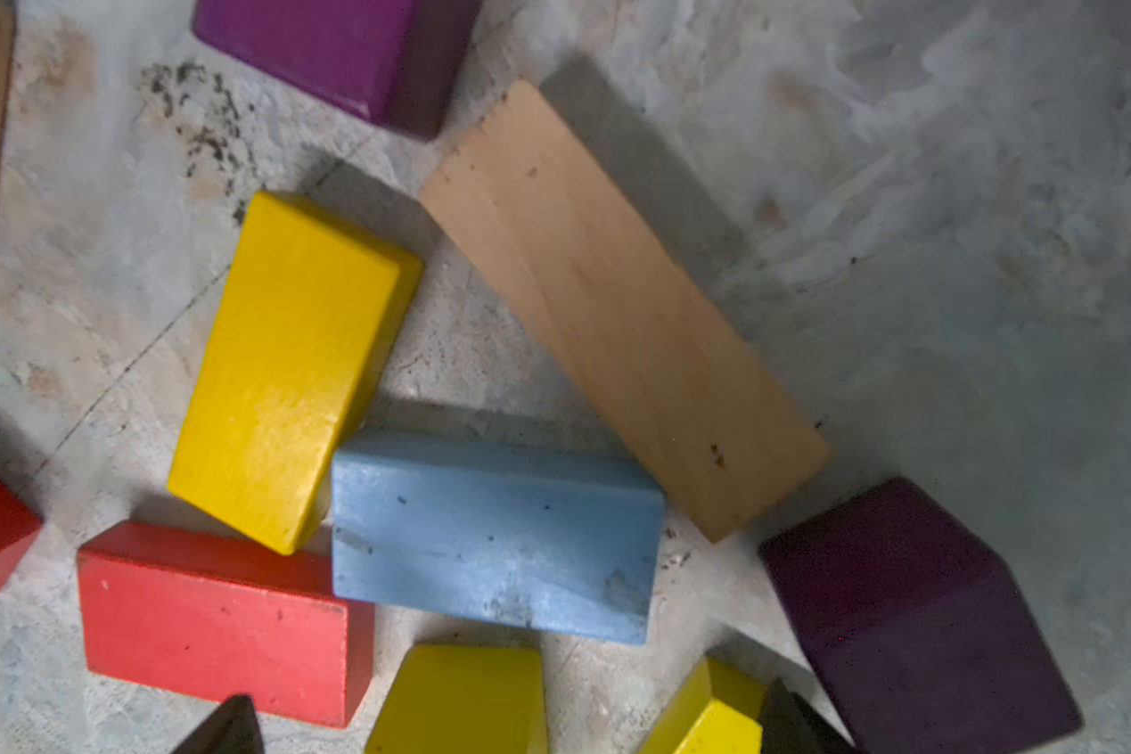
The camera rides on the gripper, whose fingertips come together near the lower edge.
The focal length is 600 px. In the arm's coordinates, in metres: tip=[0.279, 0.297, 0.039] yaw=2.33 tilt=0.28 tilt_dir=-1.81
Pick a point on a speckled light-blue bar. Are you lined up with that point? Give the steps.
Speckled light-blue bar: at (503, 535)
Where the gripper would land: (516, 645)
Error right in the picture ≈ -0.002 m
Error up in the picture ≈ 0.021 m
Picture right, in the arm's axes = (cos(yaw), sin(yaw)) = (cos(2.33), sin(2.33)) = (-0.688, 0.725)
Picture up, in the arm's axes = (-sin(yaw), cos(yaw)) = (-0.725, -0.688)
Move = error right * picture right + error up * picture up = -0.002 * (-0.688, 0.725) + 0.021 * (-0.725, -0.688) = (-0.014, -0.016) m
Goal = tip + move = (0.279, 0.297) + (-0.014, -0.016) = (0.265, 0.281) m
Distance to move = sqrt((-0.014)^2 + (-0.016)^2) = 0.021 m
Lined up (within 0.02 m)? 0.021 >= 0.02, so no
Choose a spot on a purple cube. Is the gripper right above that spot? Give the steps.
Purple cube: at (913, 624)
Where the gripper would land: (516, 645)
Error right in the picture ≈ 0.060 m
Error up in the picture ≈ 0.020 m
Picture right, in the arm's axes = (cos(yaw), sin(yaw)) = (cos(2.33), sin(2.33)) = (-0.688, 0.725)
Picture up, in the arm's axes = (-sin(yaw), cos(yaw)) = (-0.725, -0.688)
Move = error right * picture right + error up * picture up = 0.060 * (-0.688, 0.725) + 0.020 * (-0.725, -0.688) = (-0.056, 0.030) m
Goal = tip + move = (0.279, 0.297) + (-0.056, 0.030) = (0.223, 0.327) m
Distance to move = sqrt((-0.056)^2 + 0.030^2) = 0.064 m
Lined up (within 0.02 m)? 0.064 >= 0.02, so no
